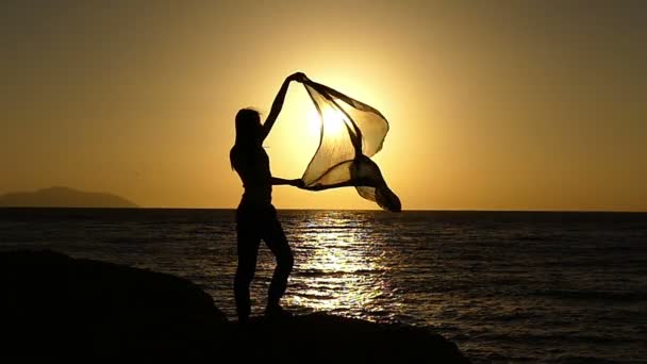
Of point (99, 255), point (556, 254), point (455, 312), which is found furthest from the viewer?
point (556, 254)

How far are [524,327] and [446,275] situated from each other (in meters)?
20.3

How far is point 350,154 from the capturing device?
933 centimetres

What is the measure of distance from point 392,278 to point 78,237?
1775 inches

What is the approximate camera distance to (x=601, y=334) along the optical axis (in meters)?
24.6

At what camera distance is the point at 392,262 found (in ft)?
193

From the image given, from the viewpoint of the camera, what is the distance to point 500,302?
3253 centimetres

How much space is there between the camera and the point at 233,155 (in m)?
7.77

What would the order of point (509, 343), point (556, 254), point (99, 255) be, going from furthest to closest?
point (556, 254)
point (99, 255)
point (509, 343)

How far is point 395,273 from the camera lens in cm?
4897

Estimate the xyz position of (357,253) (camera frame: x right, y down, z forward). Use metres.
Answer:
(3.42, 7.33, 71.06)

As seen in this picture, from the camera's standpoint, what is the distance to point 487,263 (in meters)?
55.8

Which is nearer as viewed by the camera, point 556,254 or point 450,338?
point 450,338

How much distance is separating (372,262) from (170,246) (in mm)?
20800

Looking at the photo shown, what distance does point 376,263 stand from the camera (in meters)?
57.9

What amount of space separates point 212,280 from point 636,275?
27881 millimetres

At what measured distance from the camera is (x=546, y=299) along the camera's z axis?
33750 millimetres

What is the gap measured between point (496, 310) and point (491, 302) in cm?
248

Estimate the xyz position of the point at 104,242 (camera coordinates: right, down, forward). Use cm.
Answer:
(-2225, 612, 7081)

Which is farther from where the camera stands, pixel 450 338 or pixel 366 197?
pixel 450 338

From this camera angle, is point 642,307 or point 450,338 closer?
point 450,338

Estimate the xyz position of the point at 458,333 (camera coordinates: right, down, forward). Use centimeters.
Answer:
(466, 525, 2409)

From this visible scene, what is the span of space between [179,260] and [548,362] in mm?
36845
